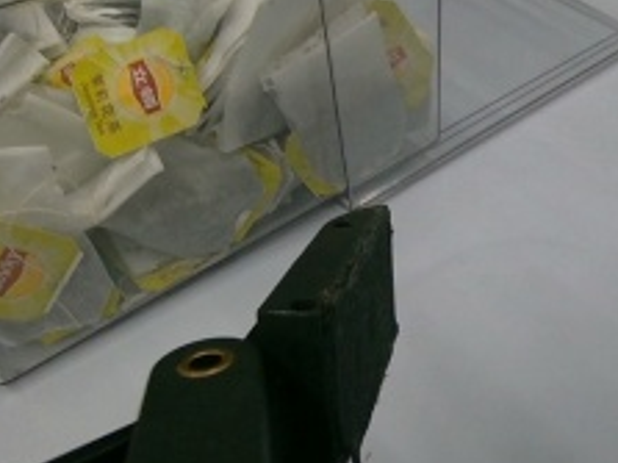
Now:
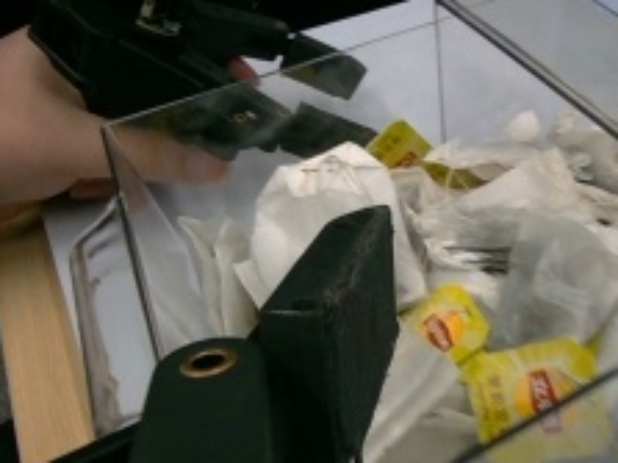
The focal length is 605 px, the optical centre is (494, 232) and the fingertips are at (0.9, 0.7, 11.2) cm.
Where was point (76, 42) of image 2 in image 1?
out of view
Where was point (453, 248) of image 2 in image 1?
[90, 4]
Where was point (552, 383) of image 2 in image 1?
[150, 70]
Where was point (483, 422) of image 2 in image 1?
[91, 120]
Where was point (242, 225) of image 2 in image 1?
out of view
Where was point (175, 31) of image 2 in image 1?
out of view
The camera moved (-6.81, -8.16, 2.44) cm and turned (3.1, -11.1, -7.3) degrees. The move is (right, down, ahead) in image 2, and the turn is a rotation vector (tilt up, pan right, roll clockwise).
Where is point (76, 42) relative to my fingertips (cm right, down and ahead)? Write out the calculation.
Match in image 1: out of view, so can't triangulate
Estimated depth: about 23.0 cm
Right of the camera: about -16.1 cm
Down from the camera: about -7.3 cm
From the fingertips = (right, down, depth) - fingertips = (-16.1, -7.3, 23.0) - (0.9, 0.7, 11.2) = (-17.0, -8.0, 11.8) cm
If I closed now, would that point be between the fingertips? no
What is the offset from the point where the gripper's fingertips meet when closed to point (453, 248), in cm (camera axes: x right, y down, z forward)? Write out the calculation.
Match in image 1: (90, 4)
Lens distortion: small
Without the rotation = (90, 4) rotated by (-3.1, 11.1, 7.3) degrees = (273, 23)
Disparity in y = 23 - 248 = -225 px
Pixels from centre = 23 - 232 = -209 px
Depth = (focal length * move down - pixels from centre * move ahead) / disparity = (605 * (-8.16) - (-209) * 2.44) / (-225) = (-4936.8 - (-509.96)) / (-225) = -4426.84 / (-225) = 19.7 cm
Right of the camera = (x - centre x) * depth / focal length = (453 - 494) * 19.7 / 605 = -1.3 cm
Down from the camera = (y - centre y) * depth / focal length = (248 - 232) * 19.7 / 605 = 0.5 cm
From the fingertips = (right, down, depth) - fingertips = (-1.3, 0.5, 19.7) - (0.9, 0.7, 11.2) = (-2.2, -0.2, 8.5) cm
If I closed now, would that point be between the fingertips? no
